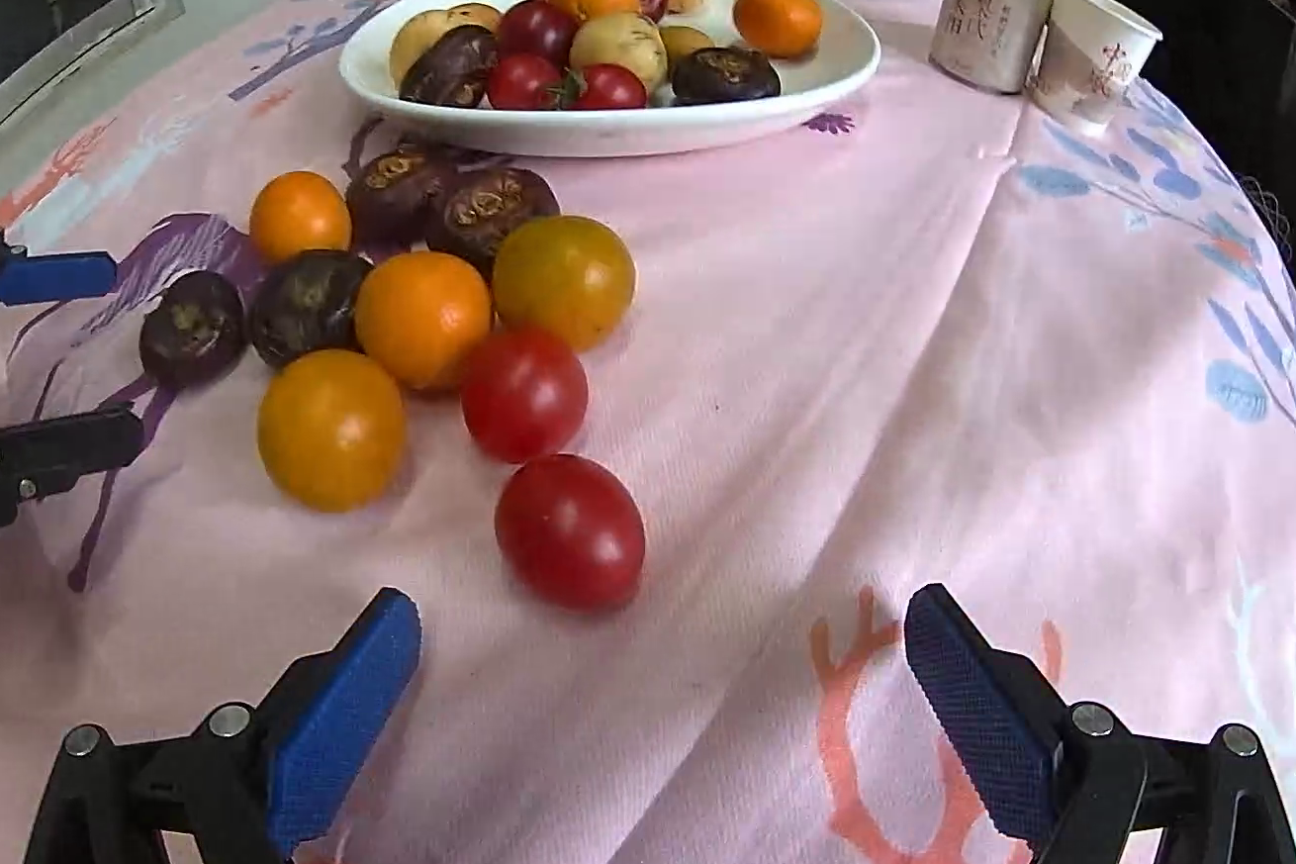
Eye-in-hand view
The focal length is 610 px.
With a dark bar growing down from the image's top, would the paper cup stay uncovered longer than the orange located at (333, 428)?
No
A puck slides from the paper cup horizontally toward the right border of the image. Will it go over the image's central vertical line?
No
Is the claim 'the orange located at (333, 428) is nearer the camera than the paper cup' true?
Yes
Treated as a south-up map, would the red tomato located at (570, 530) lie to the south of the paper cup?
No
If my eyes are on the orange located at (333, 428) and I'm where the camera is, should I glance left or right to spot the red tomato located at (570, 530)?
Right
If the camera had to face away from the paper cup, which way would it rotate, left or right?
Left
